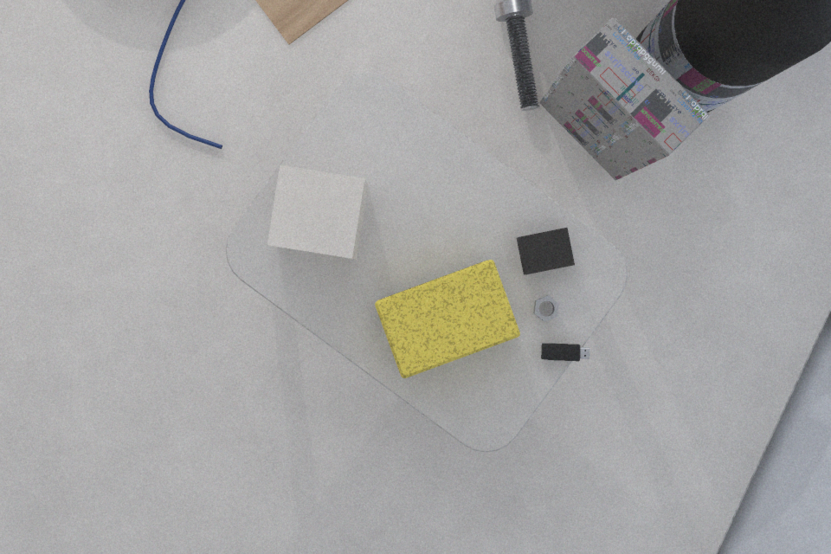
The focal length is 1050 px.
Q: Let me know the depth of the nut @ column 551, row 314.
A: 28.9 inches.
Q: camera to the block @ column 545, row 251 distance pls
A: 28.7 inches.
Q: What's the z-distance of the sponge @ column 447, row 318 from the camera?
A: 27.9 inches.
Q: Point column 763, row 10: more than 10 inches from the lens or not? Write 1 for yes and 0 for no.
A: 1
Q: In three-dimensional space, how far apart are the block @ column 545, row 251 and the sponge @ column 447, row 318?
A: 3.4 inches.
